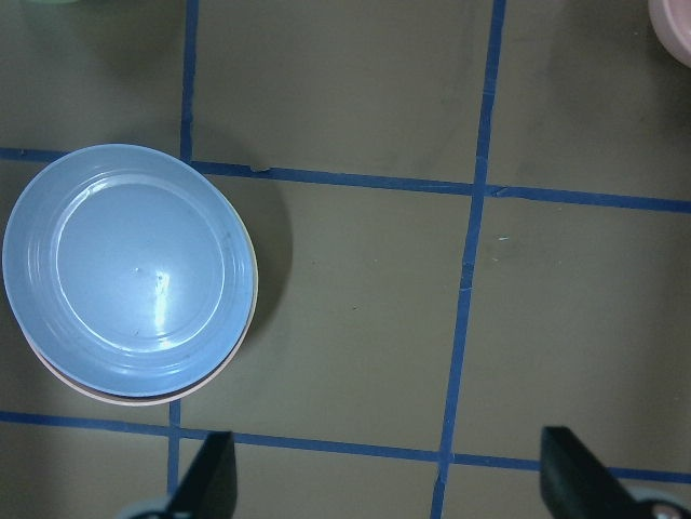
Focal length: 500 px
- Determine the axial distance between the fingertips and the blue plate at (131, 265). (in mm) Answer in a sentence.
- Measured along the approach axis, the fingertips are short of the blue plate at (131, 265) by 273 mm.
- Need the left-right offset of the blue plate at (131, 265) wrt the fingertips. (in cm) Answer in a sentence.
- Centering the tool tip on the blue plate at (131, 265) calls for a sideways translation of 19.8 cm to the left.
